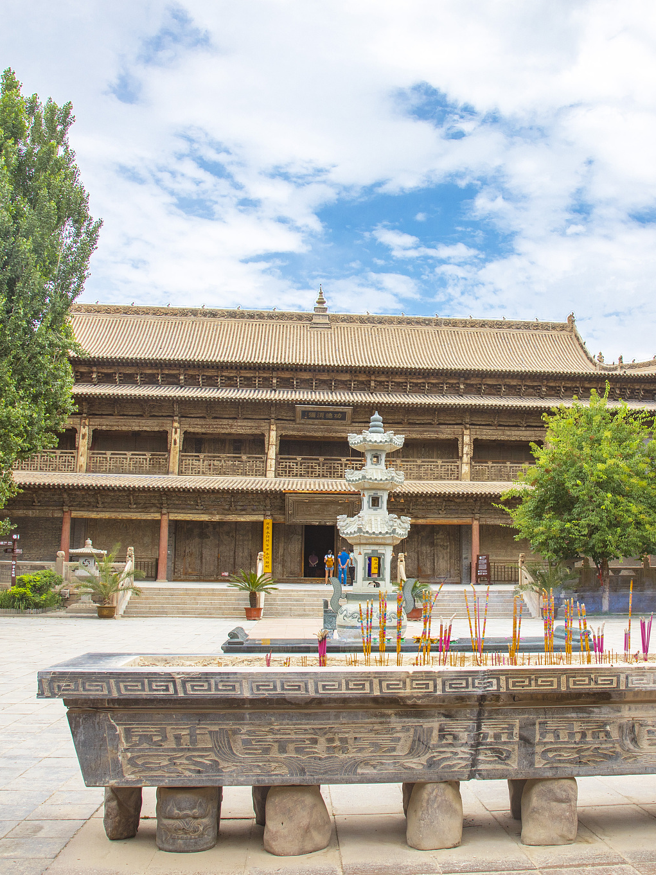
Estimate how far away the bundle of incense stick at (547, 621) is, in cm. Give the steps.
Endpoints: (548, 588), (547, 653)
Actual span ≈ 36.2 cm
Span in the image = √((548 − 547)² + (653 − 588)²) = 65 px
Focal length ≈ 760 px
Depth = focal length × actual span ÷ span in the image = 760 × 36.2 ÷ 65 = 423.3 cm
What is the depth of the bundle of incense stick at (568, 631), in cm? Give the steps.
Endpoints: (568, 598), (568, 663)
Actual span ≈ 33.9 cm
Span in the image = 663 − 598 = 65 px
Depth = focal length × actual span ÷ span in the image = 760 × 33.9 ÷ 65 = 396.4 cm
